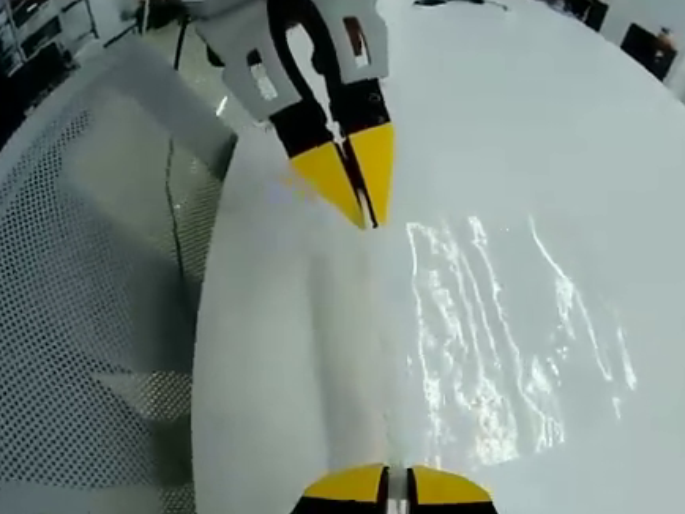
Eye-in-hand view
**camera to the point at x=319, y=317 distance pls
Tell me briefly.**
I'd estimate 196 mm.

**From the camera's point of view, which is nearer: the point at x=531, y=319 or the point at x=488, y=234? Tell me briefly.**
The point at x=531, y=319 is nearer.

**Depth-wise, the point at x=666, y=297 or the point at x=562, y=462: which comes first? Tell me briefly.**
The point at x=562, y=462 is nearer.

**What is the distance between the point at x=319, y=317 and the point at x=488, y=234, measured point to point? Tell me briefly.**
approx 135 mm

**500 mm — is the point at x=561, y=208 closer than that to the camera?**
Yes.

**What's the depth of the point at x=646, y=275 in this frame? Tell me briefly.**
Roughly 206 mm from the viewpoint.

